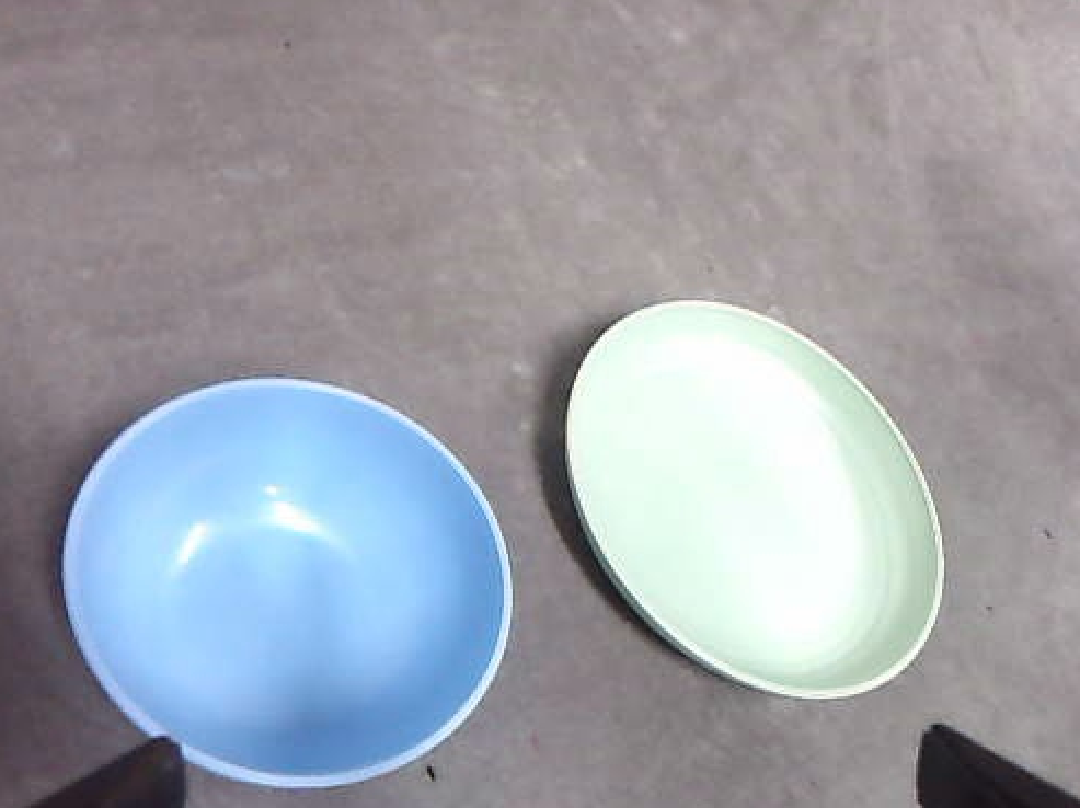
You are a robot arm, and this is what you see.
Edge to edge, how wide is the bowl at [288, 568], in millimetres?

135

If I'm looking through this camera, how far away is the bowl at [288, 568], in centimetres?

36

